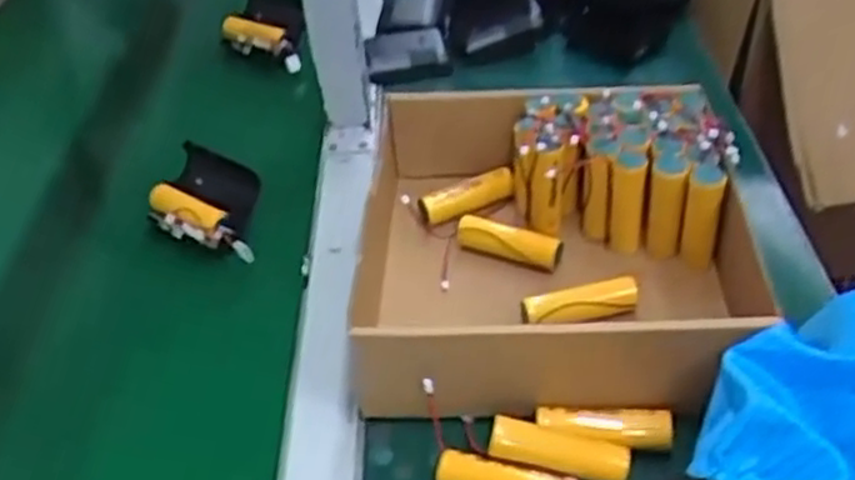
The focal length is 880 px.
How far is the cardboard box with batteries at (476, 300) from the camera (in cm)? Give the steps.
Edges: (350, 313), (780, 313)
Actual size: about 27.3 cm
Size in pixels = 780 - 350 = 430 px
Depth = focal length * actual size / size in pixels = 880 * 27.3 / 430 = 55.9 cm
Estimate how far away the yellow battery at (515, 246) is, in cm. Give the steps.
Edges: (456, 228), (559, 256)
Actual size: about 7.2 cm
Size in pixels = sqrt((559 - 456)^2 + (256 - 228)^2) = 107 px
Depth = focal length * actual size / size in pixels = 880 * 7.2 / 107 = 59.2 cm
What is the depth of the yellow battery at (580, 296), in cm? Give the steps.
Edges: (522, 316), (638, 290)
Actual size: about 7.4 cm
Size in pixels = sqrt((638 - 522)^2 + (316 - 290)^2) = 119 px
Depth = focal length * actual size / size in pixels = 880 * 7.4 / 119 = 54.7 cm
